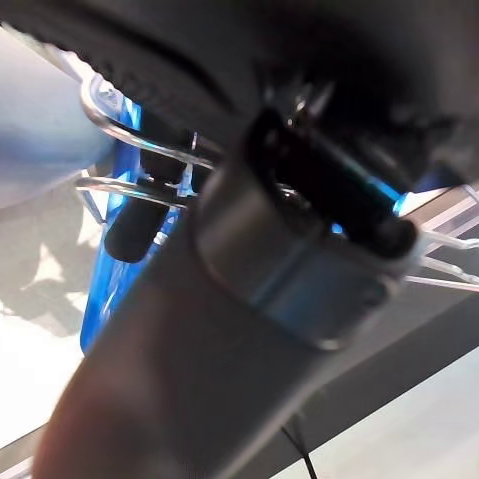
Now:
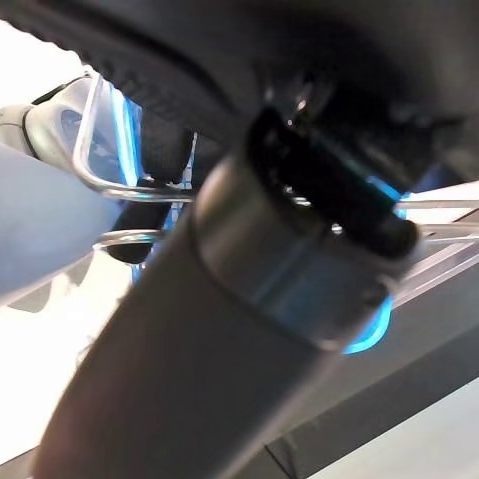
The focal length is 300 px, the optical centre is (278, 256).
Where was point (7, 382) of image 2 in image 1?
[0, 362]
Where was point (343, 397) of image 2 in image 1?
[349, 365]
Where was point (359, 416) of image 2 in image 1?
[366, 384]
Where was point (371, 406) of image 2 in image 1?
[378, 374]
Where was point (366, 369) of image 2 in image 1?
[372, 335]
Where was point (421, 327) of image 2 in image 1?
[428, 290]
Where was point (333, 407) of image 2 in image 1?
[339, 375]
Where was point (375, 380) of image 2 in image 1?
[382, 347]
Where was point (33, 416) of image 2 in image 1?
[29, 397]
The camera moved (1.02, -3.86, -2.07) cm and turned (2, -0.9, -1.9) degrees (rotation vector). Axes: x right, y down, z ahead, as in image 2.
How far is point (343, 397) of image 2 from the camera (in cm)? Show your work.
Match in image 1: (349, 365)
Lens distortion: small
Corrected for the turn = (349, 365) rotated by (-2, 0.9, 1.9) degrees = (351, 380)
Parallax in y = 380 - 397 = -17 px
Pixels from centre = 380 - 256 = 124 px
Depth = (focal length · move down - pixels from centre · move ahead) / parallax = (300 · (-3.86) - 124 · (-2.07)) / (-17) = (-1158 - (-256.68)) / (-17) = -901.32 / (-17) = 53.0 cm
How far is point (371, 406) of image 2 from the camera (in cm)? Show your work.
Match in image 1: (378, 374)
Lens distortion: small
Corrected for the turn = (378, 374) rotated by (-2, 0.9, 1.9) degrees = (381, 390)
Parallax in y = 390 - 406 = -16 px
Pixels from centre = 390 - 256 = 134 px
Depth = (focal length · move down - pixels from centre · move ahead) / parallax = (300 · (-3.86) - 134 · (-2.07)) / (-16) = (-1158 - (-277.38)) / (-16) = -880.62 / (-16) = 55.0 cm
